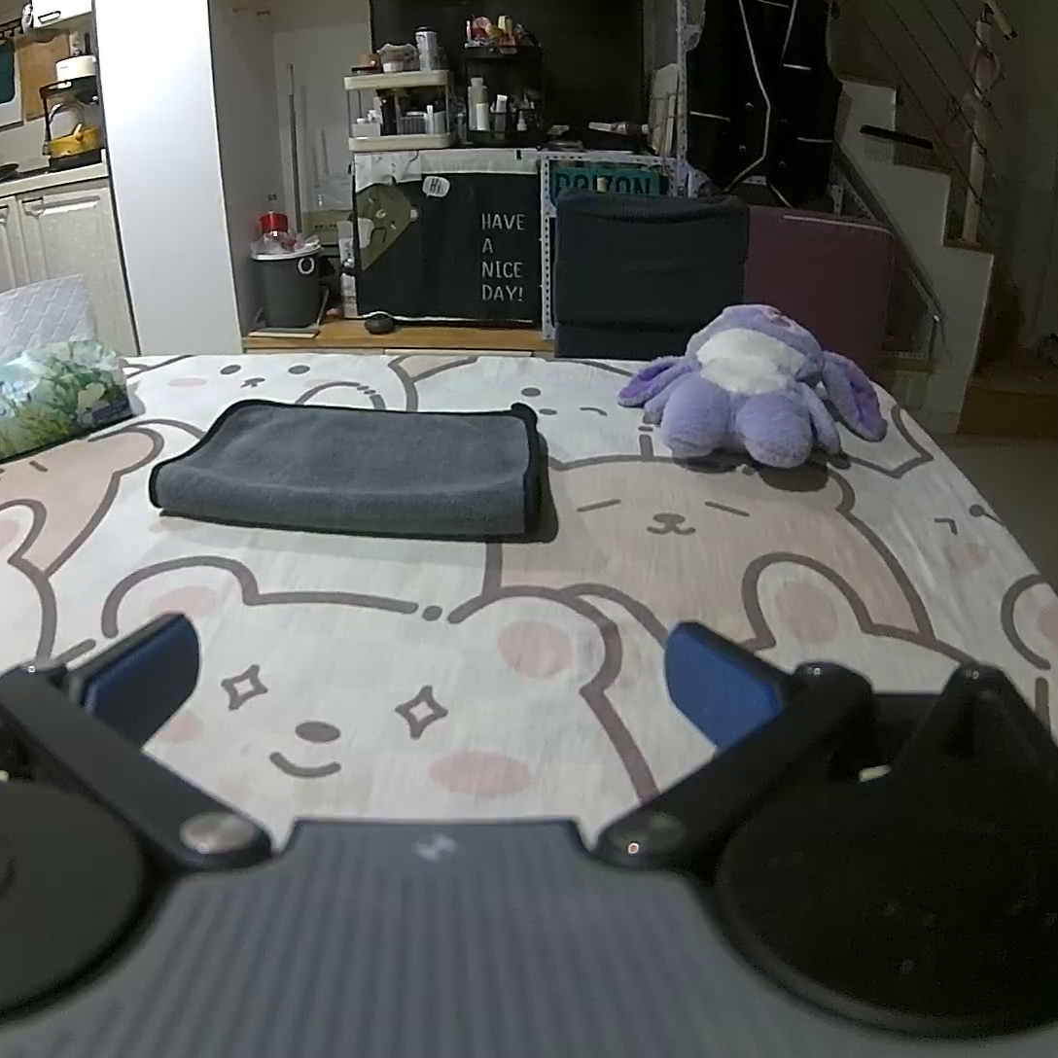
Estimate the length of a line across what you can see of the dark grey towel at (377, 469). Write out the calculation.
Real span ≈ 29.1 cm
Opposite edges: (156, 466), (543, 472)
Span in pixels = √((543 − 156)² + (472 − 466)²) = 387 px
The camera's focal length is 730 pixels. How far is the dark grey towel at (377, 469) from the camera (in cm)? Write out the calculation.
Distance from the camera = focal length × real span / span in pixels = 730 × 29.1 / 387 = 54.9 cm
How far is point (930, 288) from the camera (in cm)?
189.8
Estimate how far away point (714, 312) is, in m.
1.30
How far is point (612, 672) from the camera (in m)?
0.38
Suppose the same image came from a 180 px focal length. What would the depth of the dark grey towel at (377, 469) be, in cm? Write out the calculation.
Distance from the camera = focal length × real span / span in pixels = 180 × 29.1 / 387 = 13.5 cm
